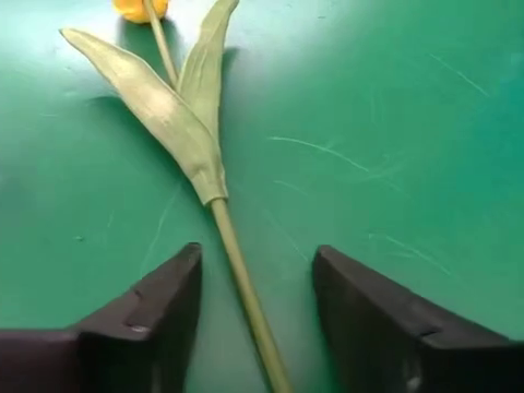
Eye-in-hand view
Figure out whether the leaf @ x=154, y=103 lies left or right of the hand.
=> Left.
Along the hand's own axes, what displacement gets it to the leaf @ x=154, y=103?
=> Left 0.030 meters, up 0.046 meters, forward 0.024 meters.
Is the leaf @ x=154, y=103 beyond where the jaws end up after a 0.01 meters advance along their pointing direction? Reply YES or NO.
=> YES.
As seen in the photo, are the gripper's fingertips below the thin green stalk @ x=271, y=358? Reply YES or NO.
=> NO.
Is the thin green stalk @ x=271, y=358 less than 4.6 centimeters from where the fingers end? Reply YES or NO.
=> YES.
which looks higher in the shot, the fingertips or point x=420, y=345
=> The fingertips.
